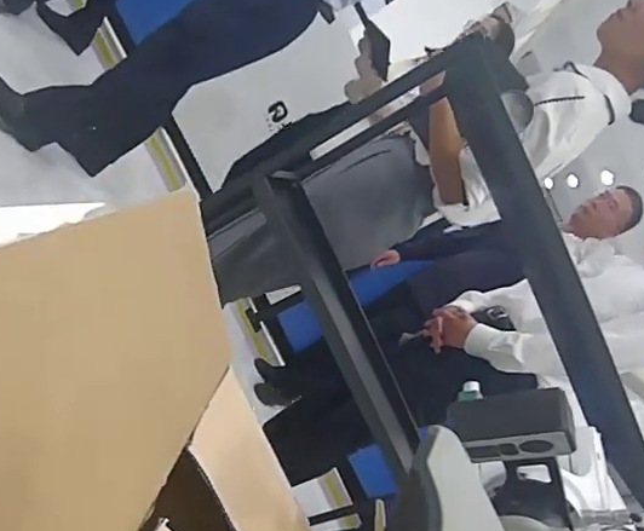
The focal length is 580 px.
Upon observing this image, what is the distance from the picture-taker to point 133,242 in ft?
0.806

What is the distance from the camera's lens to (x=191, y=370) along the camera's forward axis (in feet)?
0.937

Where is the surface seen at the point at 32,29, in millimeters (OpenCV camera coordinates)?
(-1126, -961, 2327)

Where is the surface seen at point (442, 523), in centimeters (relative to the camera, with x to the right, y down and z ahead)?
(2.2, 4.4, 10.3)

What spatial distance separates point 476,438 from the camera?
1.246ft

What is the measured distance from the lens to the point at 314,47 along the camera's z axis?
3.070 meters

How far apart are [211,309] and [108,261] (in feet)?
0.408

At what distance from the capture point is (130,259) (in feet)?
0.782

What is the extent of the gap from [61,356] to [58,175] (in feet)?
6.588

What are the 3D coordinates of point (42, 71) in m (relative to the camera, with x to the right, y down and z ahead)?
(-1.051, -0.770, 2.245)

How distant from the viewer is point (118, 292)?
0.716ft

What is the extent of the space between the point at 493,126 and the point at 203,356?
79.4 cm

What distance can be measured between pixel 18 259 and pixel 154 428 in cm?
9.8

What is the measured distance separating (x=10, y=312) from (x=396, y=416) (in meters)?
1.173

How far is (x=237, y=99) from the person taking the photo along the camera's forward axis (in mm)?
3135

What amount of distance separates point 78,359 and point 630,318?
172.7 centimetres

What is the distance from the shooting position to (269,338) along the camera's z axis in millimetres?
3151

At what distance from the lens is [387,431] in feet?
3.657
